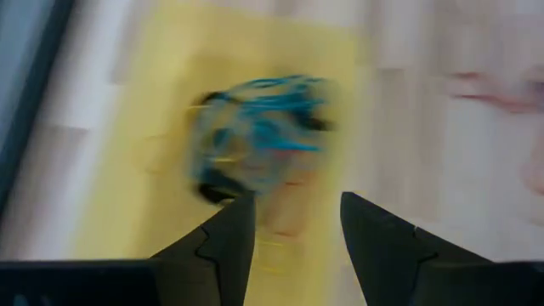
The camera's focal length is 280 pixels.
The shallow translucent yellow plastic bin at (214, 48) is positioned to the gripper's left.
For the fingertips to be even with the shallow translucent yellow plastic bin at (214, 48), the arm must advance 8.7 in.
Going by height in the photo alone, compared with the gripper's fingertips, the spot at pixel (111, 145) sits higher.
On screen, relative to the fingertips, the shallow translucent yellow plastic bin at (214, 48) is higher.
